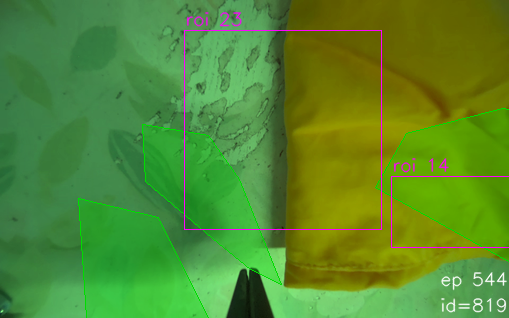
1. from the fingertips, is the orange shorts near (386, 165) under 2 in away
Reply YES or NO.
NO
